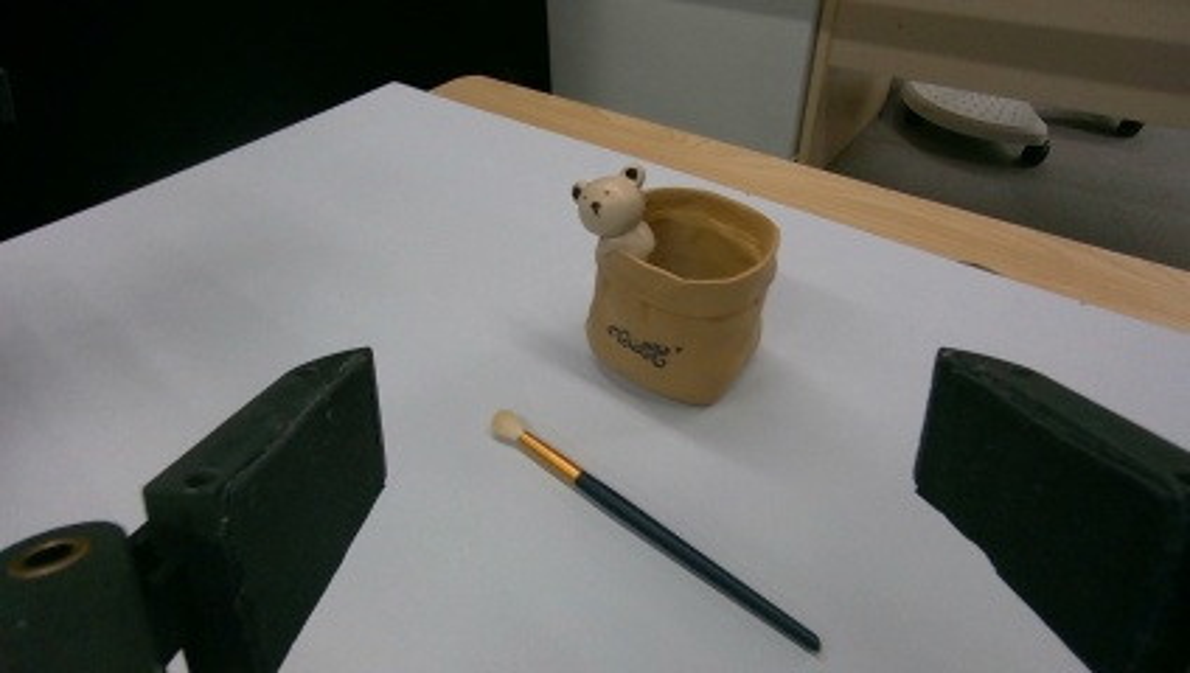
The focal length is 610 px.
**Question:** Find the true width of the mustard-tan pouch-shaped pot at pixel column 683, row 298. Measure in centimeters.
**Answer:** approximately 7.2 cm

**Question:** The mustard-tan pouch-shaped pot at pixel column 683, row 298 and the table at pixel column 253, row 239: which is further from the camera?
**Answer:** the table

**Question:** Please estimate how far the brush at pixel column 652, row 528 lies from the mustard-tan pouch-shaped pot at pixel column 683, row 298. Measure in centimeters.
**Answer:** approximately 9.1 cm

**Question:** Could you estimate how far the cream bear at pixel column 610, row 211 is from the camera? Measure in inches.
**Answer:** approximately 9.4 in

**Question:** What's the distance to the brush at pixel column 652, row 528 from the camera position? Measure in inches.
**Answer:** approximately 9.4 in

